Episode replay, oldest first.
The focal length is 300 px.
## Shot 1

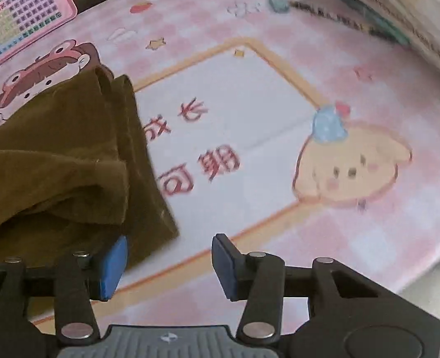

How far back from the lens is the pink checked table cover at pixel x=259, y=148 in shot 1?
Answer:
0.238 metres.
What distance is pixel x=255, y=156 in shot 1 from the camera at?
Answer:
0.235 metres.
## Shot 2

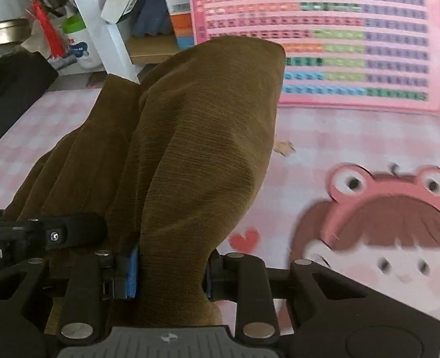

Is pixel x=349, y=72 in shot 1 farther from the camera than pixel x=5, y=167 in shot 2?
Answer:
No.
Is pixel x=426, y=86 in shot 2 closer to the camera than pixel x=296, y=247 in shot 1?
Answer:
No.
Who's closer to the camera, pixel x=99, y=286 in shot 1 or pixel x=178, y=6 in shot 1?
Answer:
Pixel x=99, y=286 in shot 1.
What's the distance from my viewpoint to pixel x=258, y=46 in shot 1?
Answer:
0.310 metres.
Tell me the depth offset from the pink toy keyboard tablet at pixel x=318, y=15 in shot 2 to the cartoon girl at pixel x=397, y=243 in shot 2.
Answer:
-0.075 metres.
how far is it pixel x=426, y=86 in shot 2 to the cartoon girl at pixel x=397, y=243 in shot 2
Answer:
0.198 metres.
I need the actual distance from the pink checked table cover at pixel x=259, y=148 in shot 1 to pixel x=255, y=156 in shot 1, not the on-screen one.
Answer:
0.009 metres.
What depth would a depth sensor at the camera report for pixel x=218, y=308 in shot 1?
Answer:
0.178 metres.
